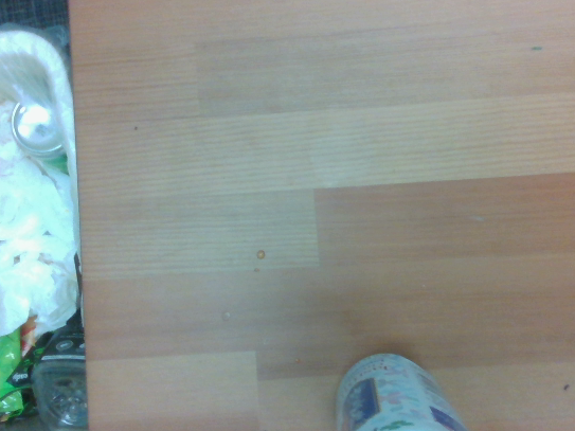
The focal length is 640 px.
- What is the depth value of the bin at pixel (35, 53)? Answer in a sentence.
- In camera coordinates, the bin at pixel (35, 53) has a depth of 445 millimetres.
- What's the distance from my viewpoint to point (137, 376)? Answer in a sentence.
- The distance from the camera to point (137, 376) comes out to 359 millimetres.
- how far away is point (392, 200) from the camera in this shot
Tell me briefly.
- The distance from the camera to point (392, 200) is 357 millimetres.
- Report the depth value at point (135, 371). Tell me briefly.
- The range from the camera to point (135, 371) is 359 millimetres.
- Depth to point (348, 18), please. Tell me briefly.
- The range from the camera to point (348, 18) is 366 millimetres.
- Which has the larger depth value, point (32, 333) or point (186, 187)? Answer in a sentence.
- Seen from the camera, of point (32, 333) and point (186, 187) the further one is point (32, 333).
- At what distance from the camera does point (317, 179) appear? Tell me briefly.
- Along the camera's viewing axis, point (317, 179) is 361 millimetres out.
